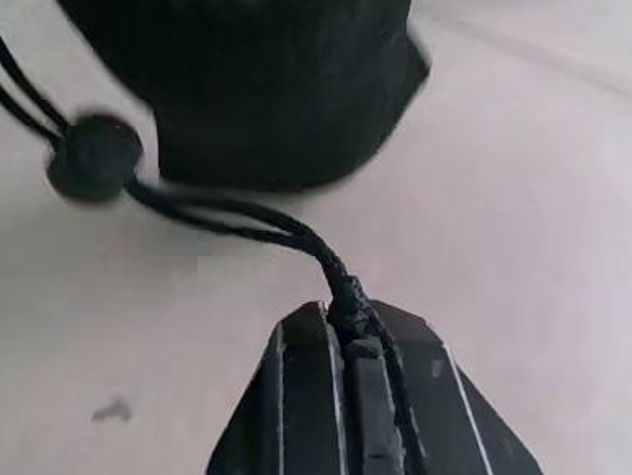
Q1. distance from camera to the spot at pixel x=320, y=320?
(A) 17 centimetres
(B) 9 centimetres
A1. B

Q2. distance from camera to the spot at pixel x=356, y=397?
(A) 11 centimetres
(B) 16 centimetres
(C) 5 centimetres
(D) 7 centimetres
A2. D

Q3. distance from camera to the spot at pixel x=591, y=110?
(A) 41 centimetres
(B) 23 centimetres
A3. B

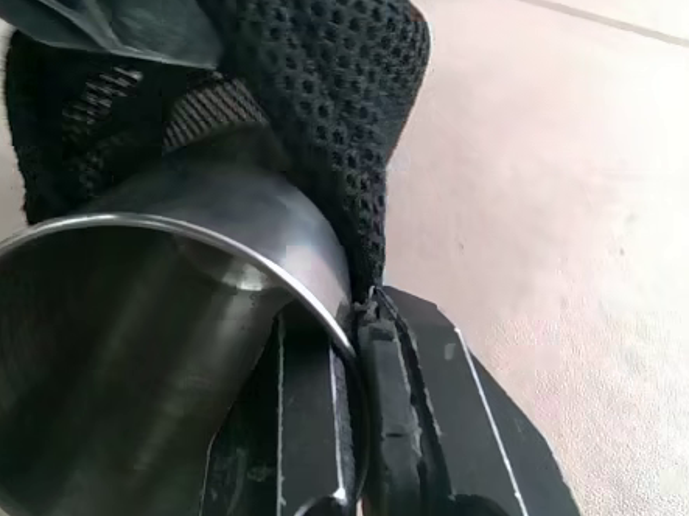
Q4. distance from camera to the spot at pixel x=17, y=367?
(A) 6 centimetres
(B) 9 centimetres
(C) 12 centimetres
(D) 4 centimetres
A4. B

Q5. distance from camera to the spot at pixel x=48, y=123?
(A) 22 centimetres
(B) 12 centimetres
A5. B

Q6. distance from camera to the spot at pixel x=542, y=137?
(A) 2 centimetres
(B) 20 centimetres
(C) 5 centimetres
(D) 10 centimetres
A6. B

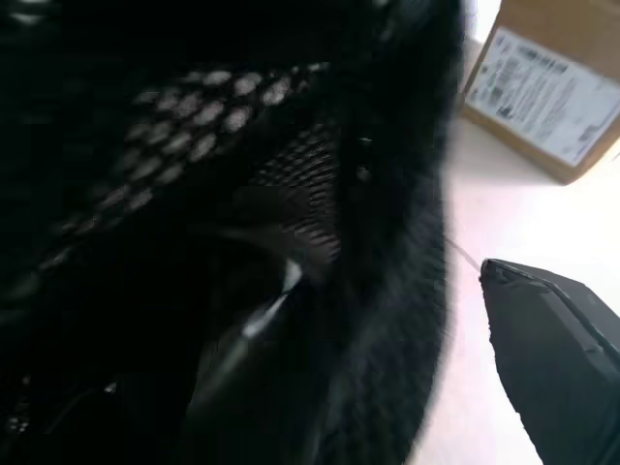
Q7. distance from camera to the spot at pixel x=92, y=155?
(A) 1 centimetre
(B) 5 centimetres
(C) 2 centimetres
(D) 3 centimetres
A7. B

Q8. distance from camera to the spot at pixel x=574, y=40?
(A) 14 centimetres
(B) 26 centimetres
A8. B

Q9. distance from camera to the spot at pixel x=558, y=96?
(A) 15 centimetres
(B) 28 centimetres
A9. B

